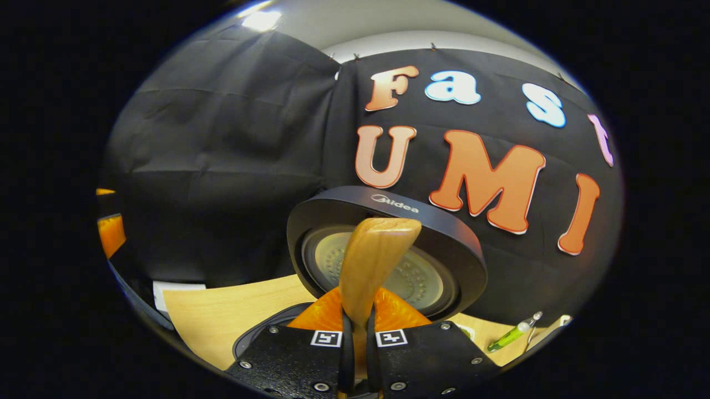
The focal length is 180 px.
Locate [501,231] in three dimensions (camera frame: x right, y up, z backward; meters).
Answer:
(0.452, -0.098, -0.408)

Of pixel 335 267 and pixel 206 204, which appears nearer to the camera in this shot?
pixel 335 267

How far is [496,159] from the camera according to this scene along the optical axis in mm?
412

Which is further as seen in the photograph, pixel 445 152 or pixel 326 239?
pixel 445 152

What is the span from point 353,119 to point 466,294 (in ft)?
2.780

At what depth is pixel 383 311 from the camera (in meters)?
0.091

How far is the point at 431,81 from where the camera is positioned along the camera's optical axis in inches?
20.19

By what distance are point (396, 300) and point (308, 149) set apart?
0.827m

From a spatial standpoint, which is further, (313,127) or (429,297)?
(313,127)

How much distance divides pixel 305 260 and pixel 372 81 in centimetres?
91.5

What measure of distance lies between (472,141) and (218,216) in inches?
40.59

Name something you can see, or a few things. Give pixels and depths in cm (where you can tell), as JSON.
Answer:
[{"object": "green bottle", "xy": [513, 332]}, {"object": "wooden spoon", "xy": [370, 265], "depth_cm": 7.7}]

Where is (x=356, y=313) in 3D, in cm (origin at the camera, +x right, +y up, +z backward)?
(0.0, -7.3, -8.5)

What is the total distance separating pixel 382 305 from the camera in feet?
0.322

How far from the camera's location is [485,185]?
0.442 m

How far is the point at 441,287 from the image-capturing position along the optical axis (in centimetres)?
13.2

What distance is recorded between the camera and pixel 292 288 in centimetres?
49.9

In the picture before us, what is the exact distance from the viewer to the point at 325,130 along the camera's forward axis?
0.803 metres
